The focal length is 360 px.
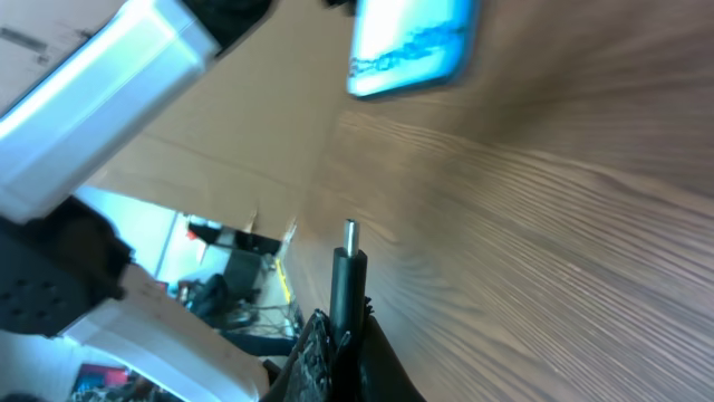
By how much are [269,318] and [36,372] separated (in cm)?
184.3

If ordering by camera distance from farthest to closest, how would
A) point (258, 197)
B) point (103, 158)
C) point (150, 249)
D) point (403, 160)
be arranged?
point (150, 249) > point (258, 197) > point (403, 160) > point (103, 158)

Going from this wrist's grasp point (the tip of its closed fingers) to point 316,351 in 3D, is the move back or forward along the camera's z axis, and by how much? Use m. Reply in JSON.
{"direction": "back", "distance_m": 0.024}

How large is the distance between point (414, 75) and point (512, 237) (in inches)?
11.12

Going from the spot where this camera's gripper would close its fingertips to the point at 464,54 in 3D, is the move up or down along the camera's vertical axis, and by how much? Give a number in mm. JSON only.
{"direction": "up", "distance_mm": 76}

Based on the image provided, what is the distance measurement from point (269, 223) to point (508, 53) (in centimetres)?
67.7

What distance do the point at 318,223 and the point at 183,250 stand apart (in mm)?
3226

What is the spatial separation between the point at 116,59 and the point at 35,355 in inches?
148.84

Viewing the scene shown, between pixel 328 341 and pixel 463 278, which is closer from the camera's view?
pixel 328 341

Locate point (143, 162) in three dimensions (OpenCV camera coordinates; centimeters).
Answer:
(-45.6, -8.0, 78.0)

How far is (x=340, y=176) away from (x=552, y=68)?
1.574 feet

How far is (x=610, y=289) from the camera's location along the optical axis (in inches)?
10.42

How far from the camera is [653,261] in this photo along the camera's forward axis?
248 millimetres

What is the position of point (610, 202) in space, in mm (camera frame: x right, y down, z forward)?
(202, 2, 283)

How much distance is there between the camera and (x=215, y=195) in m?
0.86

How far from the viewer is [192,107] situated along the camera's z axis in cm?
78.3

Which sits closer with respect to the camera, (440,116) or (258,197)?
(440,116)

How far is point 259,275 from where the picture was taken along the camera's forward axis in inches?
141.43

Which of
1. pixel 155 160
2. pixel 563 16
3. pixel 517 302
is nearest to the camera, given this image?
pixel 517 302

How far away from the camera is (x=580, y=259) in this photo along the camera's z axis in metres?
0.29

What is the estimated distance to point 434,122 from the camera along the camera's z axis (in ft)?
1.74

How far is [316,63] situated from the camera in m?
0.86

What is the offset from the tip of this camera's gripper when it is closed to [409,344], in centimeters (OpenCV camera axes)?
(6.8, 14.0, 34.0)

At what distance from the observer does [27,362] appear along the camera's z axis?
9.337ft

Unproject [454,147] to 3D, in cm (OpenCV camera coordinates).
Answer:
(13.2, -6.7, 47.3)

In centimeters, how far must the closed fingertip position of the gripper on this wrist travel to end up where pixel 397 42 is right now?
10.0

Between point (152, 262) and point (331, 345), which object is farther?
point (152, 262)
